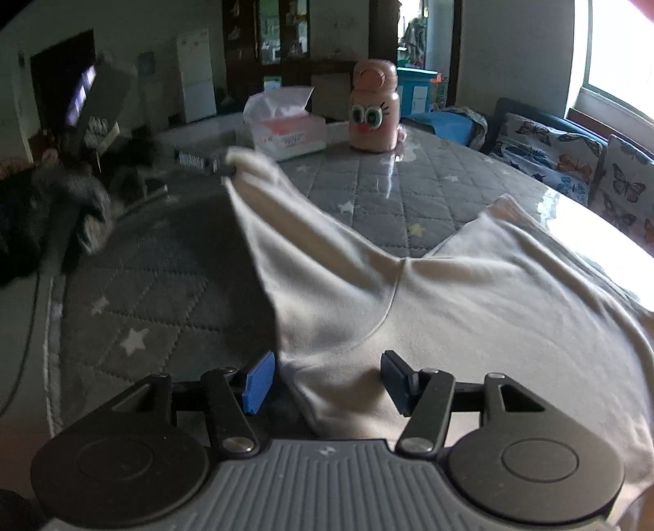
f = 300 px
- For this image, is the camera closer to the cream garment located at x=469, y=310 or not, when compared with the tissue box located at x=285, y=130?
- Yes
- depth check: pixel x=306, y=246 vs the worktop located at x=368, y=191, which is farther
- The worktop located at x=368, y=191
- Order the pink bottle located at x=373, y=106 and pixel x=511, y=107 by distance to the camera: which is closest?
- The pink bottle located at x=373, y=106
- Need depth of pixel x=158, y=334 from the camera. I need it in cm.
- 19.6 cm
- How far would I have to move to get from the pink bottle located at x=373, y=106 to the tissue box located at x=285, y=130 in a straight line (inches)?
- 5.4 in
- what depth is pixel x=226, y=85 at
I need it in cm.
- 370.4 cm
